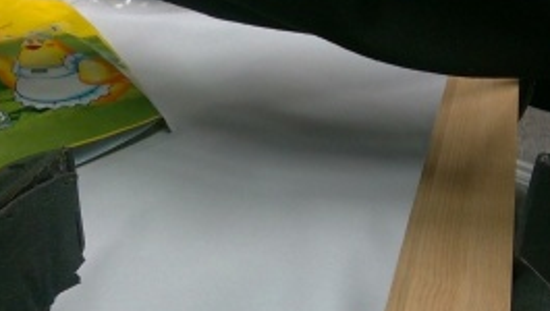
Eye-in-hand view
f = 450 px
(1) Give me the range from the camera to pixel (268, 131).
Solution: 0.238m
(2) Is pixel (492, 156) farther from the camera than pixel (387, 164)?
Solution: yes
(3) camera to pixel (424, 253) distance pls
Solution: 0.214m
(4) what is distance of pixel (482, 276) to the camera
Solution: 0.209m
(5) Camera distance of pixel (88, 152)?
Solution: 0.202m
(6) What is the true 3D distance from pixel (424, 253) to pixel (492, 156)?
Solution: 0.100m
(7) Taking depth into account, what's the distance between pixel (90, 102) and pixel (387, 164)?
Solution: 0.148m
